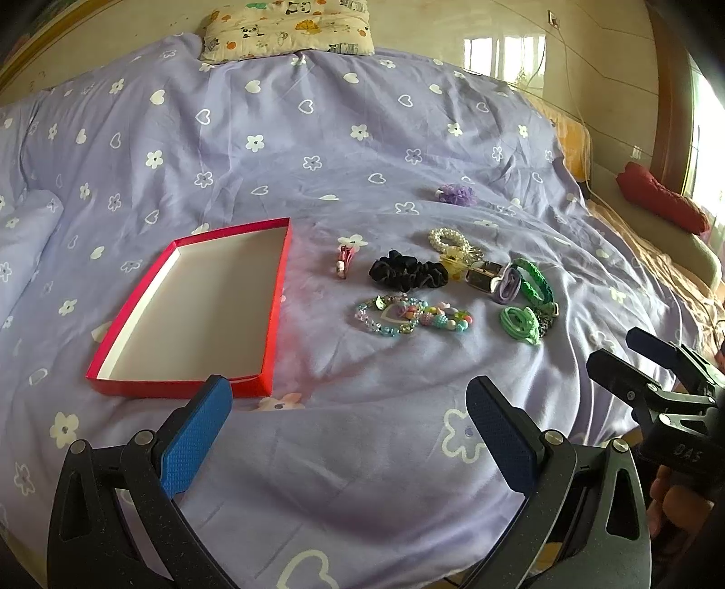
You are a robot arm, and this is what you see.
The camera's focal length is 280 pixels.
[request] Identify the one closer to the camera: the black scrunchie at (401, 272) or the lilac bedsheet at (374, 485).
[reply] the lilac bedsheet
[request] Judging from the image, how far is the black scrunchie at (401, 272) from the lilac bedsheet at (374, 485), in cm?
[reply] ~22.5 cm
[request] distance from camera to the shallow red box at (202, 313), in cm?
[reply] ~29.0 cm
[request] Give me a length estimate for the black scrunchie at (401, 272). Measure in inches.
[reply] ~3.3 in
